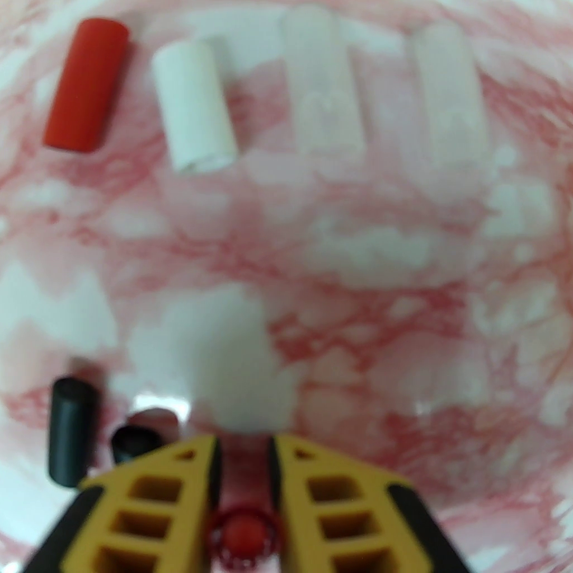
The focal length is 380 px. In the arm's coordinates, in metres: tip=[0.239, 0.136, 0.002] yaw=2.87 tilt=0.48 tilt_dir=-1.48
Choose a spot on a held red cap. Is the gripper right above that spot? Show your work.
Held red cap: pixel (244, 534)
Spot straight below the gripper: (254, 455)
Error right in the picture ≈ 0.003 m
Error up in the picture ≈ -0.006 m
Picture right, in the arm's axes = (cos(yaw), sin(yaw)) = (cos(2.87), sin(2.87)) = (-0.963, 0.268)
Picture up, in the arm's axes = (-sin(yaw), cos(yaw)) = (-0.268, -0.963)
Move = error right × picture right + error up × picture up = 0.003 × (-0.963, 0.268) + (-0.006) × (-0.268, -0.963) = (-0.001, 0.007) m
Goal = tip + move = (0.239, 0.136) + (-0.001, 0.007) = (0.238, 0.143) m
Distance to move = √((-0.001)² + 0.007²) = 0.007 m
Lined up (within 0.02 m)? 0.007 < 0.02, so yes
